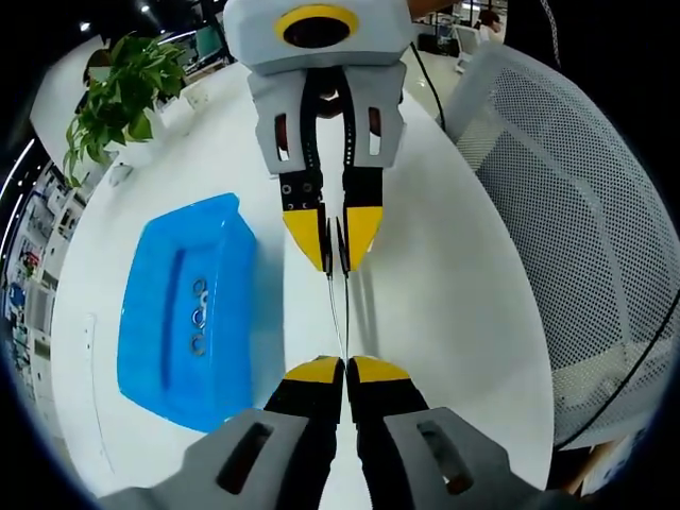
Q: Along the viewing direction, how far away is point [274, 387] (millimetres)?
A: about 135 millimeters
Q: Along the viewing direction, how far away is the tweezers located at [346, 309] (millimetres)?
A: about 157 millimeters
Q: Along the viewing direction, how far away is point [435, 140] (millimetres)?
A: about 239 millimeters
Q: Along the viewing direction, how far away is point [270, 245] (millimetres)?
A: about 192 millimeters
